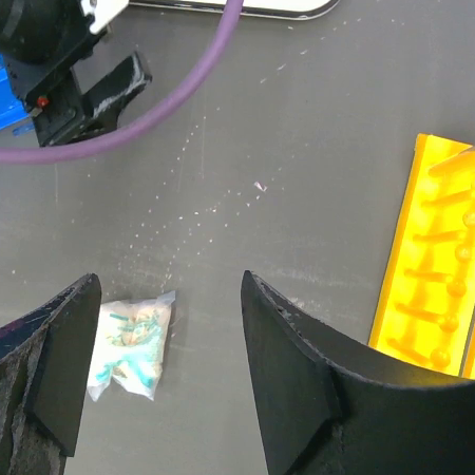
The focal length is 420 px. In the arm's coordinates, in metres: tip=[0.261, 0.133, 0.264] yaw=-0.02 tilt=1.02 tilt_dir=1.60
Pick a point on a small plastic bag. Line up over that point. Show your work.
Small plastic bag: at (132, 328)
Where the gripper would land: (196, 284)
Error right in the image ≈ -0.057 m
Error up in the image ≈ -0.039 m
Image right, in the arm's axes = (cos(yaw), sin(yaw)) = (cos(-0.02), sin(-0.02)) = (1.000, -0.020)
Image up, in the arm's axes = (-sin(yaw), cos(yaw)) = (0.020, 1.000)
Move = error right × image right + error up × image up = -0.057 × (1.000, -0.020) + (-0.039) × (0.020, 1.000) = (-0.058, -0.038) m
Goal = tip + move = (0.261, 0.133) + (-0.058, -0.038) = (0.203, 0.095) m
Length of the move = √((-0.058)² + (-0.038)²) = 0.069 m
Already lined up (within 0.02 m)? 0.069 ≥ 0.02, so no
